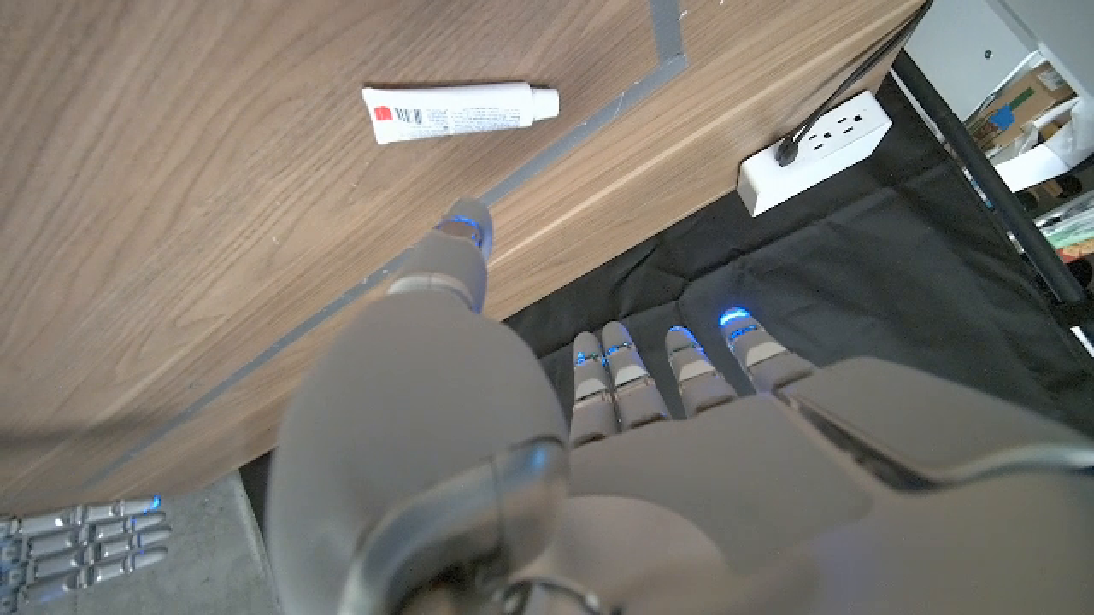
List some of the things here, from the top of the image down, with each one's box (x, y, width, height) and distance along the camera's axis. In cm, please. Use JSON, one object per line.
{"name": "black cloth", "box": [506, 80, 588, 356], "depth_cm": 51.6}
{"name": "white tube", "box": [362, 82, 197, 62], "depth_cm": 23.2}
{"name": "white power strip", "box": [737, 91, 155, 126], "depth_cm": 42.0}

